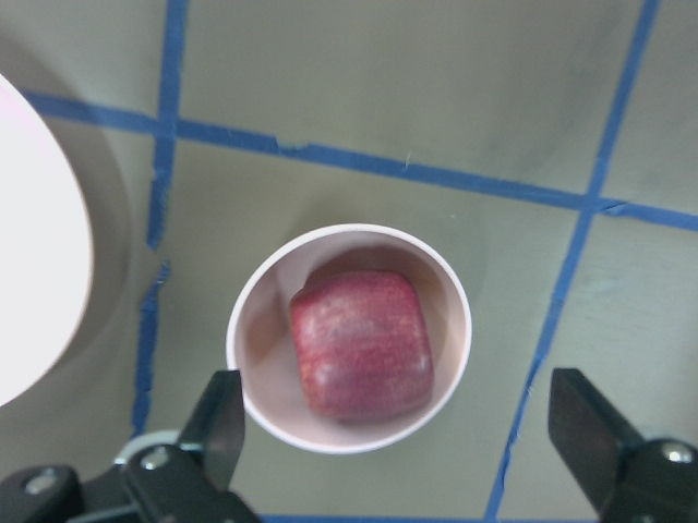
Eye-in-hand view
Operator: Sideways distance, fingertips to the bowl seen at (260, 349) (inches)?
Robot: left by 2.5 inches
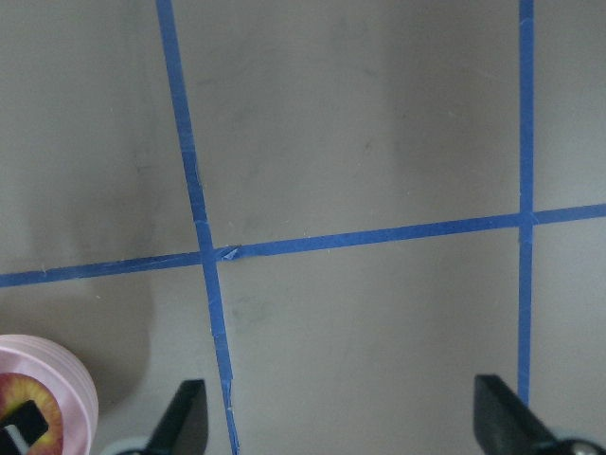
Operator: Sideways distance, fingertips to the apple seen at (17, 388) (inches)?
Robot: left by 7.7 inches
